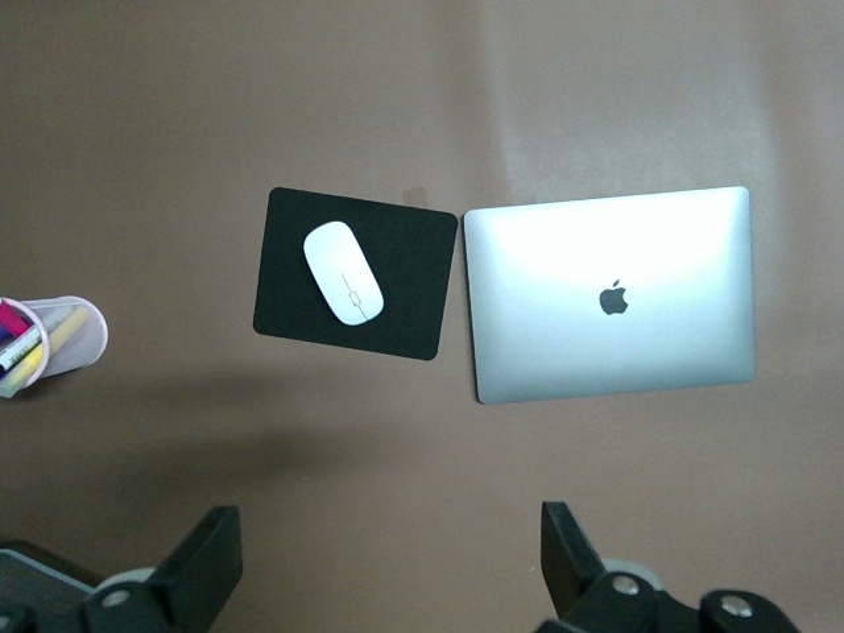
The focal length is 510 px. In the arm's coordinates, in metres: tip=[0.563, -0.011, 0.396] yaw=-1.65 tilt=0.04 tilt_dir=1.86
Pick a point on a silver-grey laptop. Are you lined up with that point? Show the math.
Silver-grey laptop: pixel (611, 296)
Spot straight below the gripper: (430, 341)
Gap right in the image ~ 0.195 m
Gap up in the image ~ 0.048 m
Image right, in the arm's axes = (cos(yaw), sin(yaw)) = (cos(-1.65), sin(-1.65)) = (-0.079, -0.997)
Image up, in the arm's axes = (-sin(yaw), cos(yaw)) = (0.997, -0.079)
Move = gap right * image right + gap up * image up = 0.195 * (-0.079, -0.997) + 0.048 * (0.997, -0.079) = (0.032, -0.198) m
Goal = tip + move = (0.563, -0.011) + (0.032, -0.198) = (0.595, -0.209) m
Distance to move = sqrt(0.032**2 + (-0.198)**2) = 0.201 m
Lined up (within 0.02 m)? 0.201 >= 0.02, so no
